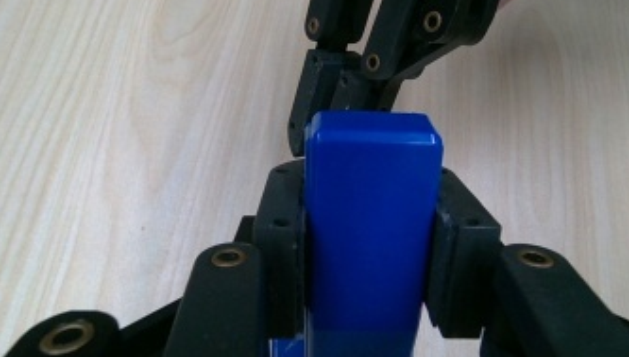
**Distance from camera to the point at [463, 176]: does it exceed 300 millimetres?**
No

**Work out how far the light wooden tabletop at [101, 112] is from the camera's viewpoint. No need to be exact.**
208 millimetres

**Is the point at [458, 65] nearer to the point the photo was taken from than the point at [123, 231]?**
No

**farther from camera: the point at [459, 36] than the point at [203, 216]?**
No

